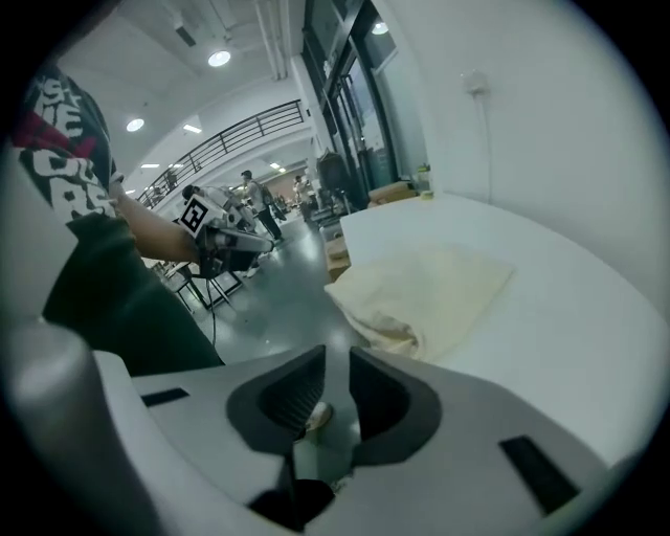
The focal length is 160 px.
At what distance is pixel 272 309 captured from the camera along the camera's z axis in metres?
1.548

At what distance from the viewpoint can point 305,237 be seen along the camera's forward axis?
3.191 m

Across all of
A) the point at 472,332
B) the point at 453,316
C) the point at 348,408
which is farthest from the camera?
the point at 348,408

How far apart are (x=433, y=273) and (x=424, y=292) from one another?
2.29 inches

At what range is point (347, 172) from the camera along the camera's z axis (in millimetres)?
2978

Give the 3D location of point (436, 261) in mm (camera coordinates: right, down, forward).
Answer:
(212, -14, 301)

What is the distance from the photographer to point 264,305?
1.639 meters

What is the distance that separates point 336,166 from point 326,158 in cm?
27.9

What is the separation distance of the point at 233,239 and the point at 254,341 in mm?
1300

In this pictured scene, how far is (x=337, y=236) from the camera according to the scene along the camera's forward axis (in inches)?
57.39

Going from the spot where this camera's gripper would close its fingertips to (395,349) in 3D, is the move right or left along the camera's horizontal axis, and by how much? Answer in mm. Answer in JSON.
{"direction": "right", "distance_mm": 74}

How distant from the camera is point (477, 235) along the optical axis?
0.333m

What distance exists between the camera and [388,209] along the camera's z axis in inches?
27.77

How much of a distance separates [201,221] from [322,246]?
7.592 feet

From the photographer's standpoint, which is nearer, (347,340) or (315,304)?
(347,340)

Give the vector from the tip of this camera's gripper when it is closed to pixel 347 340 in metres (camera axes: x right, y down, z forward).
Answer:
(0.087, 0.468, 0.959)

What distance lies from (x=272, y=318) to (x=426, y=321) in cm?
149.5

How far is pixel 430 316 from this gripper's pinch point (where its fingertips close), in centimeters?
17.2

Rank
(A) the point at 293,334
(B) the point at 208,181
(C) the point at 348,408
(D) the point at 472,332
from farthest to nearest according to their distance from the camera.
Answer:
(B) the point at 208,181 → (A) the point at 293,334 → (C) the point at 348,408 → (D) the point at 472,332

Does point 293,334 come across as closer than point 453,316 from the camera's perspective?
No

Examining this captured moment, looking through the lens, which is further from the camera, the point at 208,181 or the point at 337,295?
the point at 208,181

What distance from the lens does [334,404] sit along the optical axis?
28.41 inches

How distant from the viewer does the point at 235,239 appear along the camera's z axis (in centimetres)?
27.1

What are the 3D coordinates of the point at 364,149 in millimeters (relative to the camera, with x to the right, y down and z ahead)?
(441, -1806, 2051)

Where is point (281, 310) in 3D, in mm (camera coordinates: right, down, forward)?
(-548, 428, 1506)

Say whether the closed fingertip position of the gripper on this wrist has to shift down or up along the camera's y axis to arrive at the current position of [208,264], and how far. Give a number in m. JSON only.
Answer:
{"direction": "up", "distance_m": 0.060}

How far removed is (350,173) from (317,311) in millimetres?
2916
